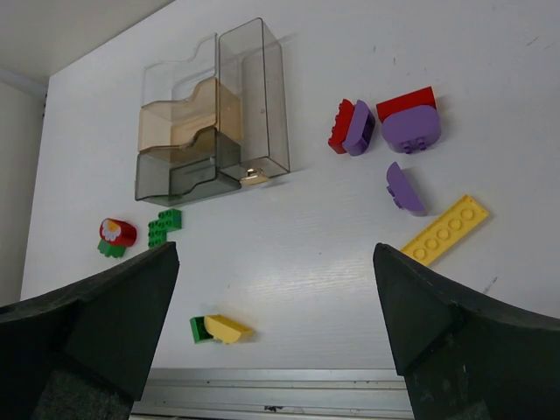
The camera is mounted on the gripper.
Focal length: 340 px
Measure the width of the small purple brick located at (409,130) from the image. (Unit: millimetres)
60 millimetres.
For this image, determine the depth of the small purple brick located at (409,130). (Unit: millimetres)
383 millimetres.
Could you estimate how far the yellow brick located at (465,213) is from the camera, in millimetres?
361 millimetres.
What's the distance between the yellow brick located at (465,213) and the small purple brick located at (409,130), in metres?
0.109 metres.
